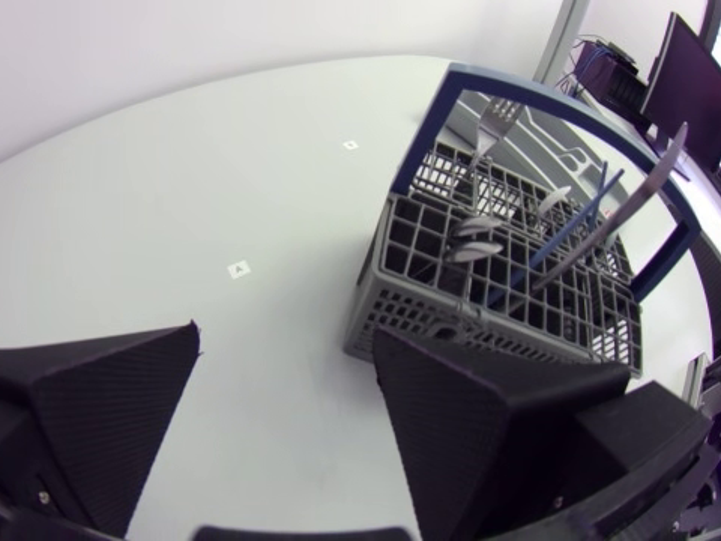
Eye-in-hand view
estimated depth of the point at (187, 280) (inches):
10.7
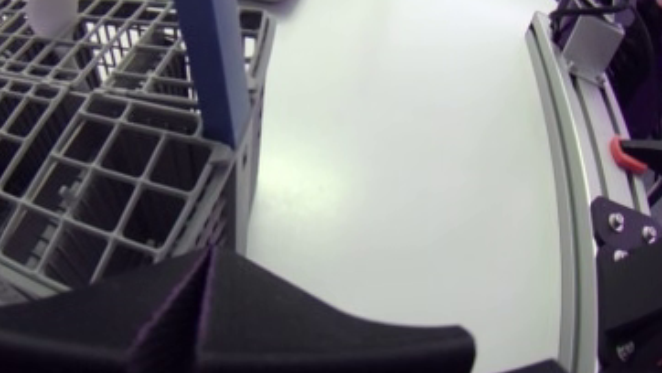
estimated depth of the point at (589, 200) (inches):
10.2
